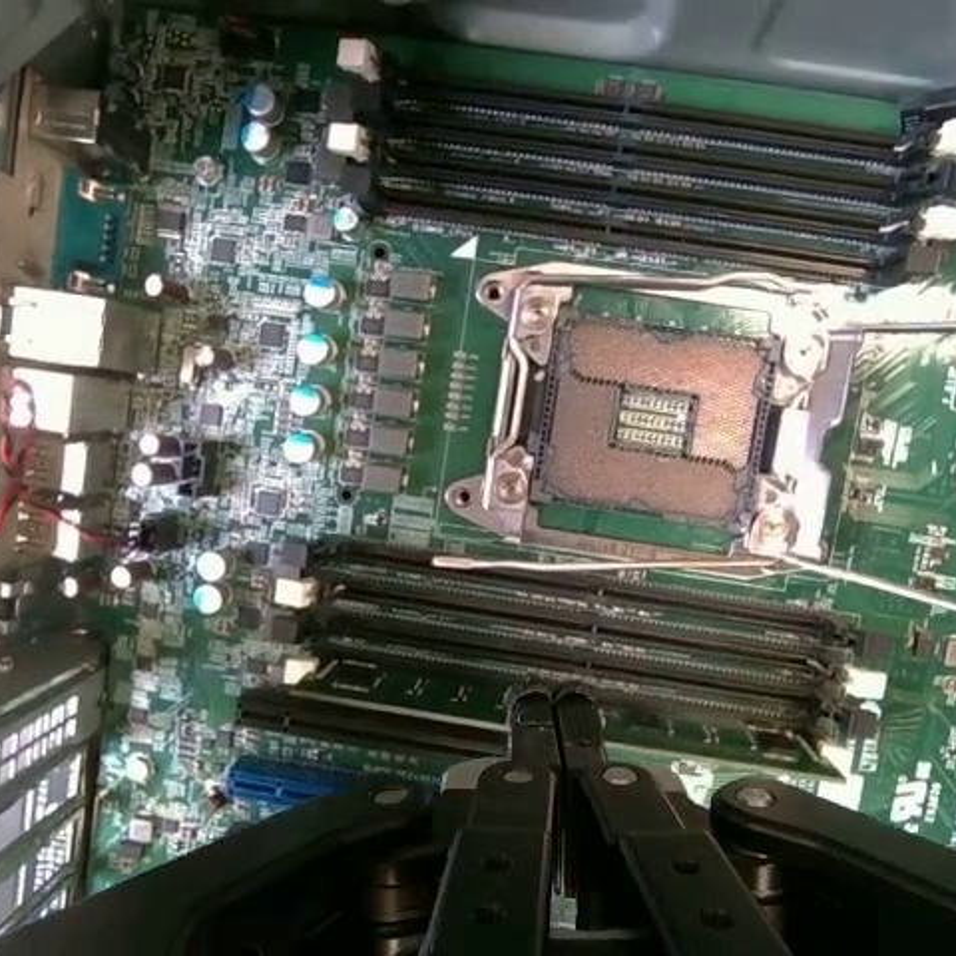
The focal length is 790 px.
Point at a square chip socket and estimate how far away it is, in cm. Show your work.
Pixel: (646, 423)
Edges: (541, 402), (761, 438)
Size in pixels = √((761 − 541)² + (438 − 402)²) = 223 px
Physical size ≈ 5.9 cm
Depth = focal length × physical size ÷ size in pixels = 790 × 5.9 ÷ 223 = 20.9 cm
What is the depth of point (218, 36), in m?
0.210
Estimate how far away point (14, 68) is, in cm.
16.4
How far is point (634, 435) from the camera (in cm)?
20.9
